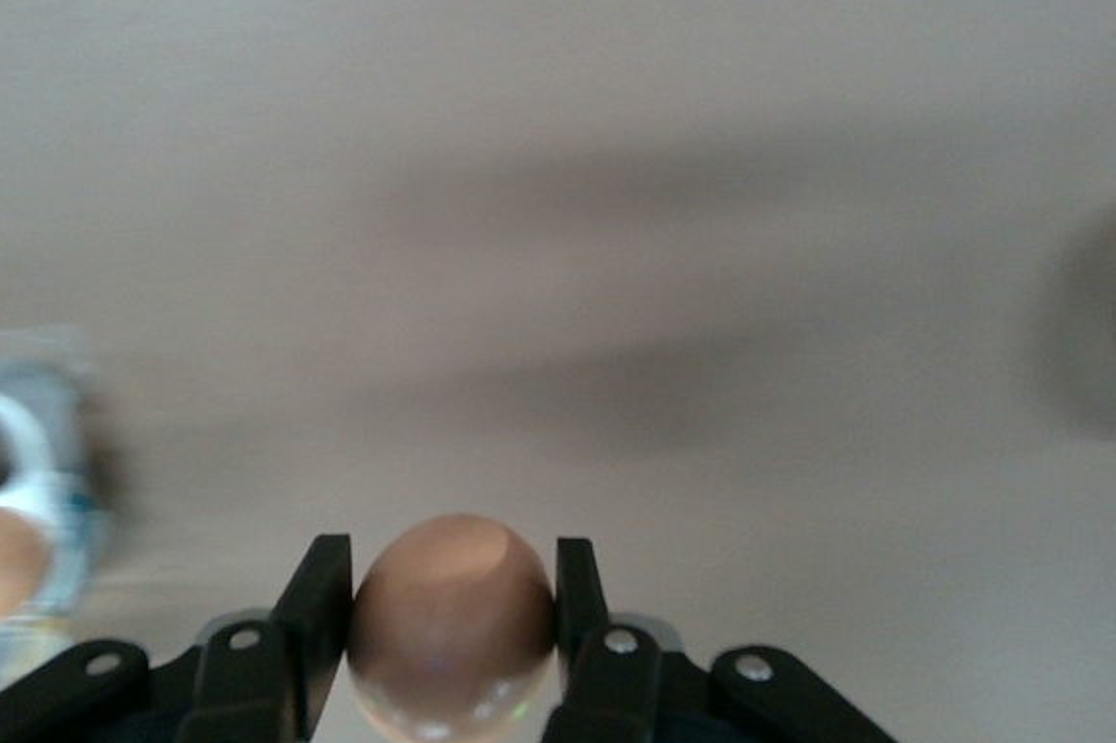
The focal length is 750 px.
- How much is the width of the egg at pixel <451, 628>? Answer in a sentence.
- It measures about 3.8cm.
